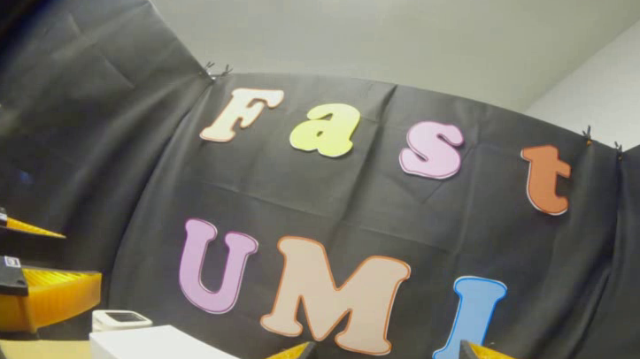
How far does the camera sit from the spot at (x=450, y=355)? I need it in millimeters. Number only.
540
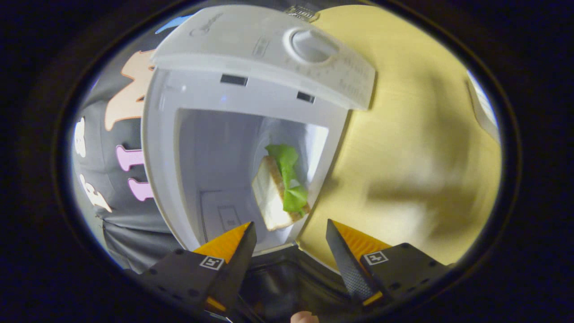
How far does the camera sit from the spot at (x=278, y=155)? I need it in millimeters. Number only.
224
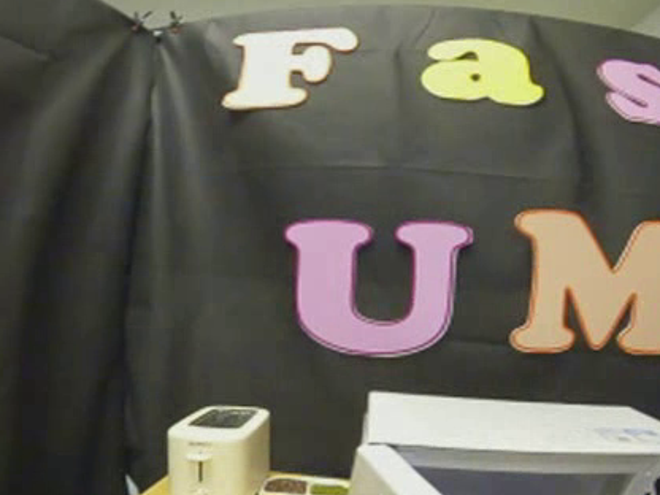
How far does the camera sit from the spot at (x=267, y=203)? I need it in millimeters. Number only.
896
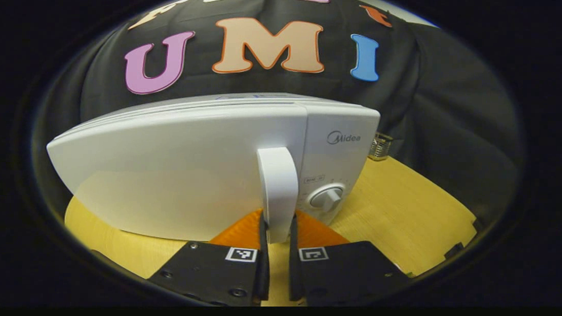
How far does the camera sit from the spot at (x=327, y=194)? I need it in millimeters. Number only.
147
